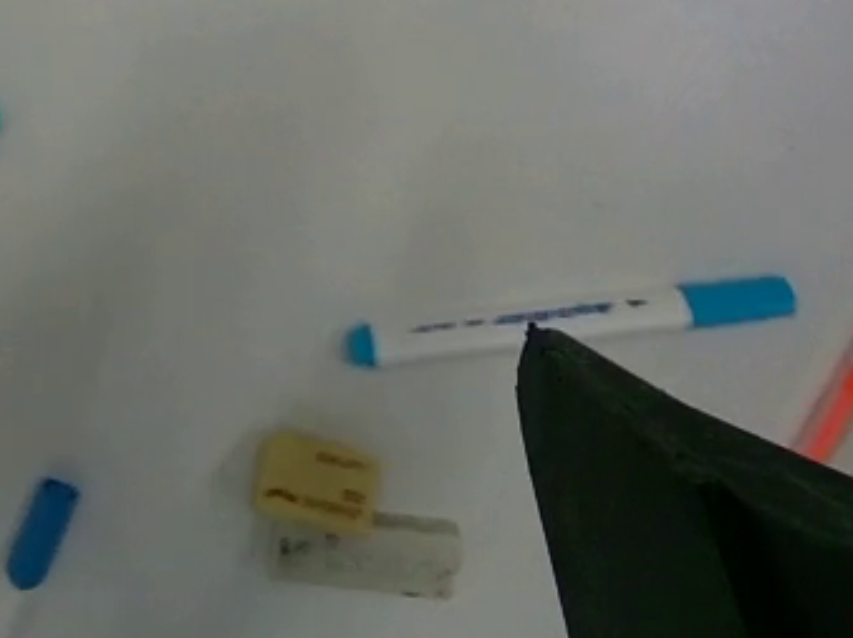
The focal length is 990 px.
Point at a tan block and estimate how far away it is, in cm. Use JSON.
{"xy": [314, 480], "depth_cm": 26.8}
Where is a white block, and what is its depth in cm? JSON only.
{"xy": [364, 556], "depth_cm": 28.0}
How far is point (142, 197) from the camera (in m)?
0.262
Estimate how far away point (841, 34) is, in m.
0.258
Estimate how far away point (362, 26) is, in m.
0.253
